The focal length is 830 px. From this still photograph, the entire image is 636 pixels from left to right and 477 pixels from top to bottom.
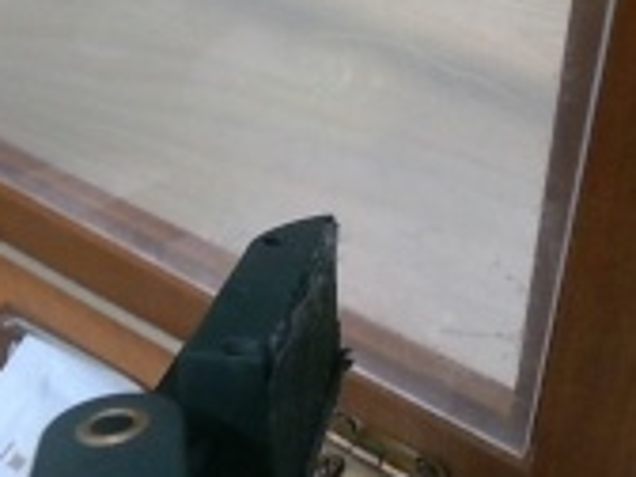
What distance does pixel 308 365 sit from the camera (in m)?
0.084

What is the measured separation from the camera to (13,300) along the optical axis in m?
0.173

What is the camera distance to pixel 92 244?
0.571 ft

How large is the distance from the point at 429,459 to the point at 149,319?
6.4cm

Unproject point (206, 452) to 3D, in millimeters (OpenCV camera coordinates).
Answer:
(-9, 18, 73)

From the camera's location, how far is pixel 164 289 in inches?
6.49

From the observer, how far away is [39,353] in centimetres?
17.1

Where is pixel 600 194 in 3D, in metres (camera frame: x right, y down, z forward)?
(0.025, -0.004, 0.071)

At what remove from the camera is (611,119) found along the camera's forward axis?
0.218 ft

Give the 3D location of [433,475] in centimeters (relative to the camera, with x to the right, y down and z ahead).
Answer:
(1.9, 3.8, 13.1)

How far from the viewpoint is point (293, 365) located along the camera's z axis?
0.258 feet

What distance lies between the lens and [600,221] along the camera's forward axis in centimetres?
7.3

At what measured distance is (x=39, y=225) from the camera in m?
0.181
